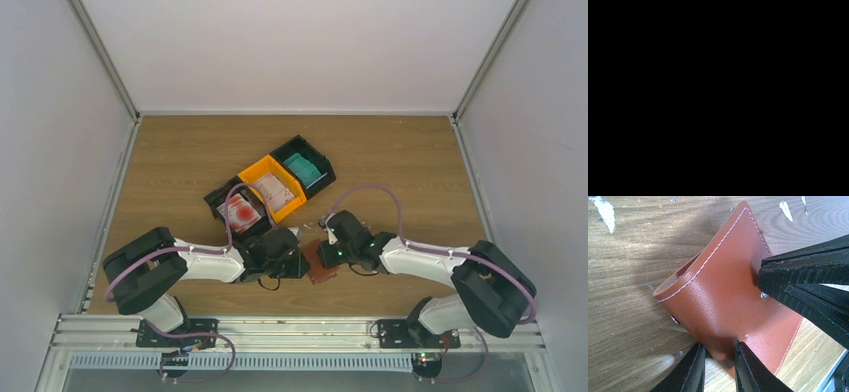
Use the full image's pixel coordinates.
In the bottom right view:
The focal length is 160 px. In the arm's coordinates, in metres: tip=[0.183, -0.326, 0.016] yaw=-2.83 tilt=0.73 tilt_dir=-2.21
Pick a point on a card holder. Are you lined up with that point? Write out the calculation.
Card holder: pixel (718, 290)
Where the gripper would land if lowered vertically: (719, 353)
Gap right in the picture ≈ -0.008 m
Gap up in the picture ≈ 0.037 m
Picture right, in the arm's axes = (cos(yaw), sin(yaw)) = (cos(-2.83), sin(-2.83)) = (-0.952, -0.307)
Picture up, in the arm's axes = (-sin(yaw), cos(yaw)) = (0.307, -0.952)
Move = gap right × picture right + gap up × picture up = -0.008 × (-0.952, -0.307) + 0.037 × (0.307, -0.952) = (0.019, -0.033) m
Target = tip + move = (0.183, -0.326) + (0.019, -0.033) = (0.202, -0.359) m
Distance to move = √(0.019² + (-0.033)²) = 0.038 m
Lined up (within 0.02 m)? 0.038 ≥ 0.02, so no
